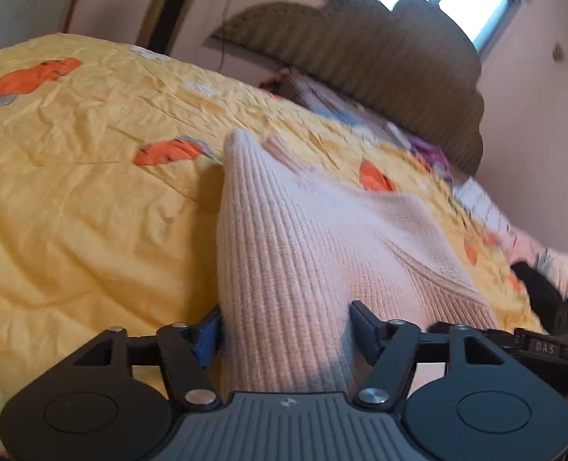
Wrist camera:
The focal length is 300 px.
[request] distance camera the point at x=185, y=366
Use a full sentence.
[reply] From where the picture was taken, the point at x=185, y=366 is about 72 millimeters away.
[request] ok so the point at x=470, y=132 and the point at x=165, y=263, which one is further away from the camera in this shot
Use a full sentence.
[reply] Seen from the camera, of the point at x=470, y=132 and the point at x=165, y=263 the further one is the point at x=470, y=132.
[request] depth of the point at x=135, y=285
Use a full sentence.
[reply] The photo places the point at x=135, y=285 at a depth of 156 millimeters.
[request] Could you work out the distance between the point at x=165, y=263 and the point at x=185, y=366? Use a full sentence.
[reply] The distance of the point at x=165, y=263 from the point at x=185, y=366 is about 118 millimeters.
